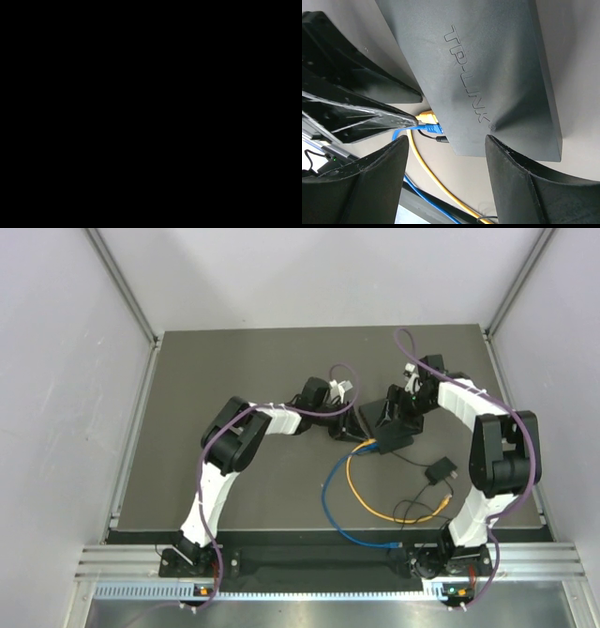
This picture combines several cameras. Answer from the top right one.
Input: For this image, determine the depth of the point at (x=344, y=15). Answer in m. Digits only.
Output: 0.201
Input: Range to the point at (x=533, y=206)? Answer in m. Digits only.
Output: 0.065
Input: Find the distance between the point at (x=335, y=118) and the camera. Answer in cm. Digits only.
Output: 17.2
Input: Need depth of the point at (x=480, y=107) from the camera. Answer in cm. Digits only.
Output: 14.5
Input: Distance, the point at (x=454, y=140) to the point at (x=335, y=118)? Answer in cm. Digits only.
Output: 11.7
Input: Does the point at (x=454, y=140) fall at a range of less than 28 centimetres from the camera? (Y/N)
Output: Y
